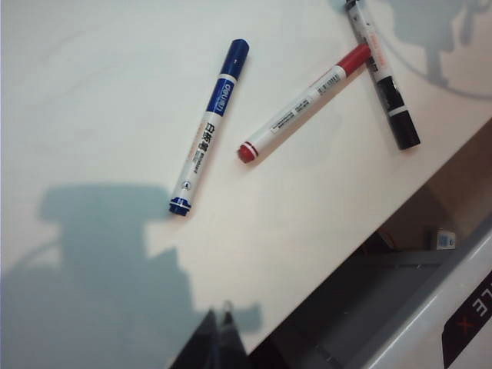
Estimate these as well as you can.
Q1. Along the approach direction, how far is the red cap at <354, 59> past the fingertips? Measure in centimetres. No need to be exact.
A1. 25 centimetres

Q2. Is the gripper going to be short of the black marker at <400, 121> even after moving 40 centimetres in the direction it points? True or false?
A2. False

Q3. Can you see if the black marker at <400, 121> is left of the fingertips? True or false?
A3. False

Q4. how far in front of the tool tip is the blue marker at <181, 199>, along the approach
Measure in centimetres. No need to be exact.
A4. 15 centimetres

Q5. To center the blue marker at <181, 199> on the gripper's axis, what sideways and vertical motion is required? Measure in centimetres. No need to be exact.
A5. Left 4 centimetres, then down 5 centimetres

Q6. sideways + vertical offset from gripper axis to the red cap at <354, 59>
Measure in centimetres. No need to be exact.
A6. Right 9 centimetres, then up 3 centimetres

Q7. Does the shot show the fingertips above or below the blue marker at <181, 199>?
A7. Below

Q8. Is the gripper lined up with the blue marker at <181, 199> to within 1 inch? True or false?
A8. False

